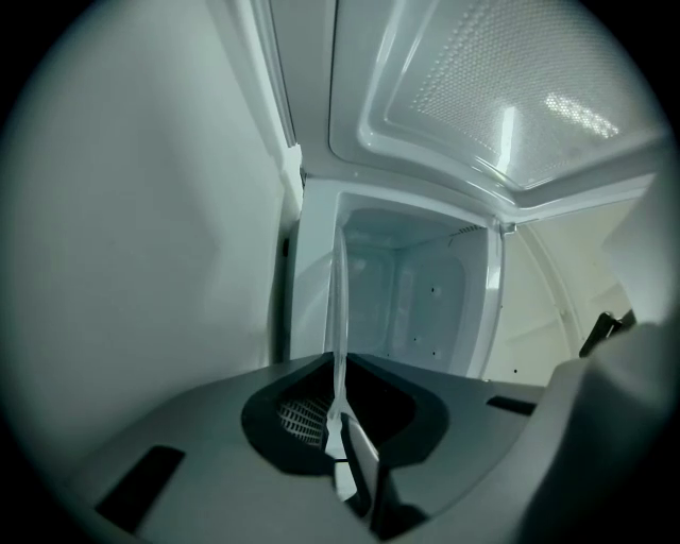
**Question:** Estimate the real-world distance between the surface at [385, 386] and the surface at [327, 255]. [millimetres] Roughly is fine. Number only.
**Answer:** 93

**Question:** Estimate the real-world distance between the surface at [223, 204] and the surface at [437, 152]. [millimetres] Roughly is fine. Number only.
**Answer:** 124

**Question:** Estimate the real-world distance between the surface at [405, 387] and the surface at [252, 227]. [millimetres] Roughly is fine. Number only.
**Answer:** 117

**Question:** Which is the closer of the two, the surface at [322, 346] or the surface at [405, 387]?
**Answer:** surface at [405, 387]

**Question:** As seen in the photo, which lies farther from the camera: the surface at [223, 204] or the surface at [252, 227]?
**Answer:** surface at [252, 227]

